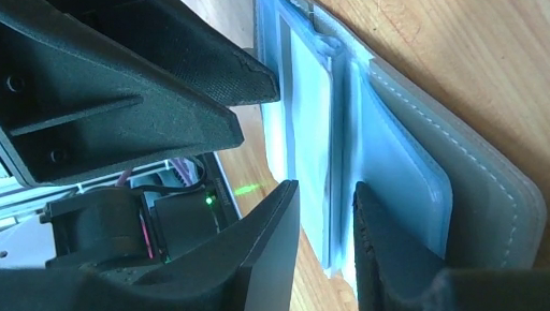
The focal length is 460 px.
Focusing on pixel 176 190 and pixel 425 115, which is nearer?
pixel 425 115

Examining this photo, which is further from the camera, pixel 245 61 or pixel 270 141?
pixel 270 141

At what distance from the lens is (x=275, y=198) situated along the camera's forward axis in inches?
4.89

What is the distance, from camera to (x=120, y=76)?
16.3 cm

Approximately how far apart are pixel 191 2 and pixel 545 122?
35.2 centimetres

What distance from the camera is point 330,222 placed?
16.6cm

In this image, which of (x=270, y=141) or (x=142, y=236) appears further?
(x=142, y=236)

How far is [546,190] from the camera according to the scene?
77mm

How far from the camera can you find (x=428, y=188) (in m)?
0.099

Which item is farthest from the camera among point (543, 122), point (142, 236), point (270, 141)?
point (142, 236)

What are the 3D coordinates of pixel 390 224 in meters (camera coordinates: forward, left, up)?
(0.101, -0.026, -0.015)

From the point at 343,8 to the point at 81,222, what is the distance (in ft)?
1.195

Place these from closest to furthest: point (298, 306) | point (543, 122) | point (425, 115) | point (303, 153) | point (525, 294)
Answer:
point (525, 294) < point (543, 122) < point (425, 115) < point (303, 153) < point (298, 306)

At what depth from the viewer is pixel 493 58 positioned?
8.0 centimetres

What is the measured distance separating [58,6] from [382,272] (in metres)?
0.180

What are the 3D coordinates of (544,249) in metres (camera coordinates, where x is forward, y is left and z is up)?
(0.081, -0.051, -0.018)

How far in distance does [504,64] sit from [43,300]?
3.02 inches

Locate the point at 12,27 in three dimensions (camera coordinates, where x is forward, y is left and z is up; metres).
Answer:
(0.155, 0.082, 0.041)

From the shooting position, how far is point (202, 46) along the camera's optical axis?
0.194 meters

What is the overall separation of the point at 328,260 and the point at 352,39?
0.289ft

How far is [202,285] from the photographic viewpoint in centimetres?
6.8

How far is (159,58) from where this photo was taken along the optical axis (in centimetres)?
20.6

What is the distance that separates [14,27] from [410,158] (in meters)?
0.130
